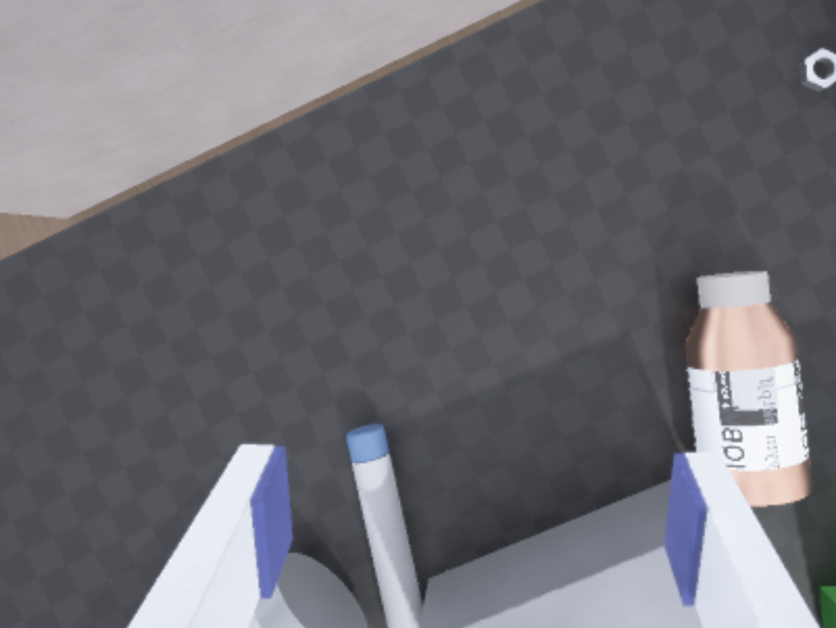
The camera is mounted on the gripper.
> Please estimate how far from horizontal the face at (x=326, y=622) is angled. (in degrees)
90
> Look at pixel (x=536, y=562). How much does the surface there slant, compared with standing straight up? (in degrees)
0
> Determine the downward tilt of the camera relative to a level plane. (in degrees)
83
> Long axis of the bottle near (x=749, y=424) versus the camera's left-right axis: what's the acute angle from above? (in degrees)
83
